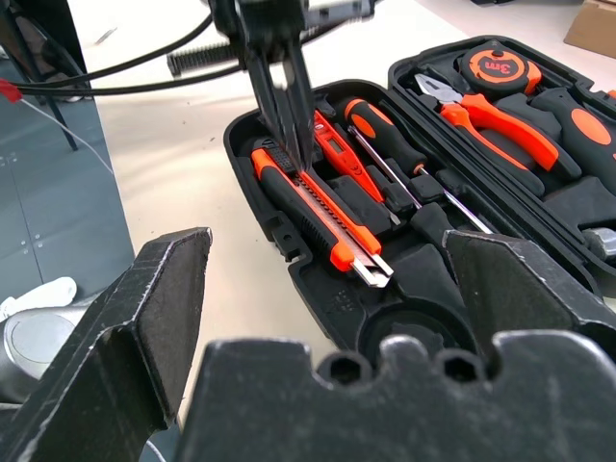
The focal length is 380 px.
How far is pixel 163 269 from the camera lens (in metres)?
0.069

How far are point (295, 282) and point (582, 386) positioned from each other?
173 mm

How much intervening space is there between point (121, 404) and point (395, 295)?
17.4cm

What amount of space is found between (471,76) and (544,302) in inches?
12.08

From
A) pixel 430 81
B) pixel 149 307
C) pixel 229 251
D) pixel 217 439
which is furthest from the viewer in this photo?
pixel 430 81

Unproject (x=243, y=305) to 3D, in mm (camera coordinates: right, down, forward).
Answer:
(-38, 47, 233)

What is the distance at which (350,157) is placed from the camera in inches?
10.85

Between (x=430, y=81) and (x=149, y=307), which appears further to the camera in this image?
(x=430, y=81)

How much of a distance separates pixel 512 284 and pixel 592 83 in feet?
1.072

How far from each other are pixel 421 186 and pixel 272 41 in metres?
0.128

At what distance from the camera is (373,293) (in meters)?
0.216

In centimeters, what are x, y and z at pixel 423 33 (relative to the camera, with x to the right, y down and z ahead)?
(12.7, -21.2, 41.7)

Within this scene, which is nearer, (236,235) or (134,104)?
(236,235)

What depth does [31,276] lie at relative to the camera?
1.199 meters

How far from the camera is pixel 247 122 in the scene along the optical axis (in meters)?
0.297

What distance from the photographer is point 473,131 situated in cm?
28.1

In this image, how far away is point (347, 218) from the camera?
0.233 m

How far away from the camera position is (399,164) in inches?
10.77

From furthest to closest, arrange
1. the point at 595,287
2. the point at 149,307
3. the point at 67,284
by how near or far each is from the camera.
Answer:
the point at 67,284
the point at 595,287
the point at 149,307

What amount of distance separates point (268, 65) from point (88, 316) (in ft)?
0.651

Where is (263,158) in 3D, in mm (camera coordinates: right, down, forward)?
(-31, -50, 273)

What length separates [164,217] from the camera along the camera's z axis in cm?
27.5

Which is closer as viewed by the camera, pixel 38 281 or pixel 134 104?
pixel 134 104
